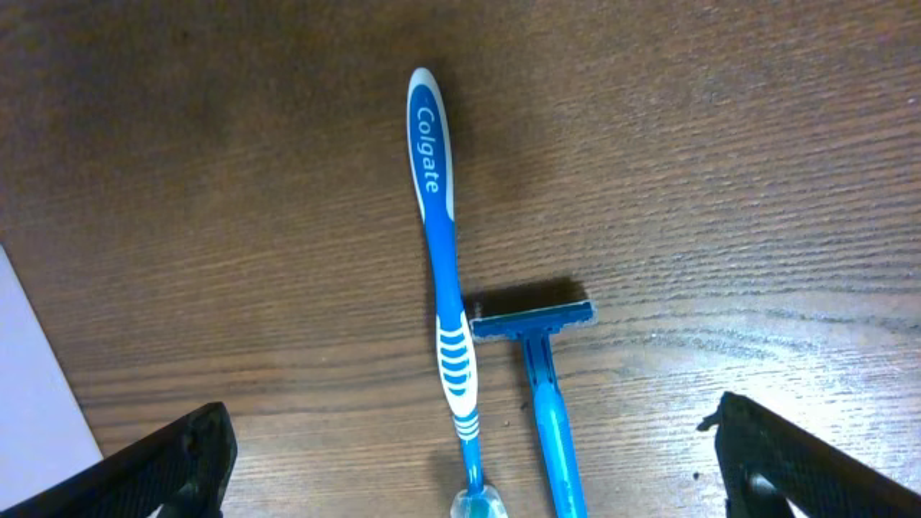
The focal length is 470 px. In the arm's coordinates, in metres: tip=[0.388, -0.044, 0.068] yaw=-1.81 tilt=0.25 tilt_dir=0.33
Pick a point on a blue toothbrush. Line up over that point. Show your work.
Blue toothbrush: pixel (433, 194)
Where the gripper would land: (483, 318)
Gap right in the picture ≈ -0.016 m
Gap up in the picture ≈ 0.041 m
Picture right, in the arm's axes = (cos(yaw), sin(yaw)) = (cos(-1.81), sin(-1.81)) = (-0.237, -0.972)
Picture up, in the arm's axes = (-sin(yaw), cos(yaw)) = (0.972, -0.237)
Move = gap right · picture right + gap up · picture up = -0.016 · (-0.237, -0.972) + 0.041 · (0.972, -0.237) = (0.044, 0.006) m
Goal = tip + move = (0.388, -0.044) + (0.044, 0.006) = (0.432, -0.038) m
Length of the move = √(0.044² + 0.006²) = 0.044 m
Lined up already (within 0.02 m)? 0.044 ≥ 0.02, so no
